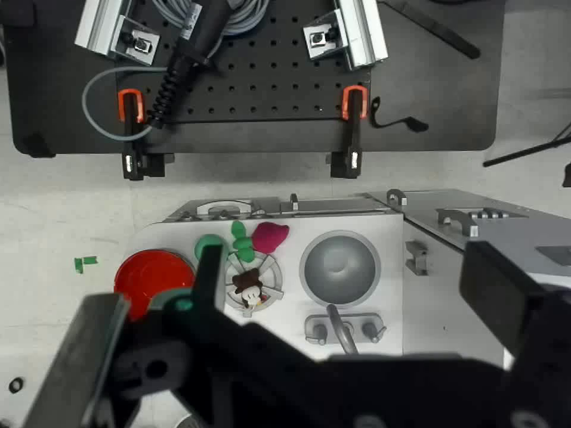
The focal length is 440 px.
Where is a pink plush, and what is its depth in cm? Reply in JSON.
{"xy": [270, 233], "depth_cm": 85.0}
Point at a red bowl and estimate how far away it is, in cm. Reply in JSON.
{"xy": [154, 272], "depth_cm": 87.4}
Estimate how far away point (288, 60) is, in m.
0.736
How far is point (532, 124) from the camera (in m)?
1.291
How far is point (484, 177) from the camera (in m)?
1.307
